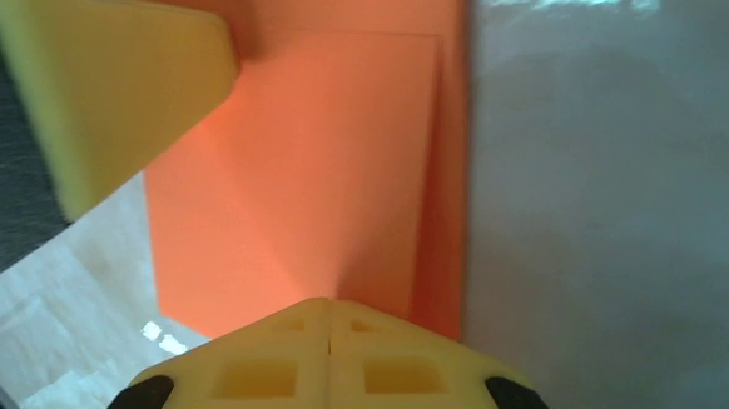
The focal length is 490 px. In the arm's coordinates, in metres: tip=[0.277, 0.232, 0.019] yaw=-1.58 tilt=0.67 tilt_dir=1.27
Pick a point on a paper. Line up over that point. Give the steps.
Paper: at (330, 159)
Where the gripper would land: (363, 298)
Offset right in the picture ≈ -0.009 m
Offset up in the picture ≈ 0.028 m
Picture right, in the arm's axes = (cos(yaw), sin(yaw)) = (cos(-1.58), sin(-1.58)) = (-0.009, -1.000)
Picture up, in the arm's axes = (-sin(yaw), cos(yaw)) = (1.000, -0.009)
Move = offset right × picture right + offset up × picture up = -0.009 × (-0.009, -1.000) + 0.028 × (1.000, -0.009) = (0.028, 0.009) m
Goal = tip + move = (0.277, 0.232) + (0.028, 0.009) = (0.305, 0.241) m
Distance to move = √(0.028² + 0.009²) = 0.029 m
Lined up to begin with (within 0.02 m)? 0.029 ≥ 0.02, so no
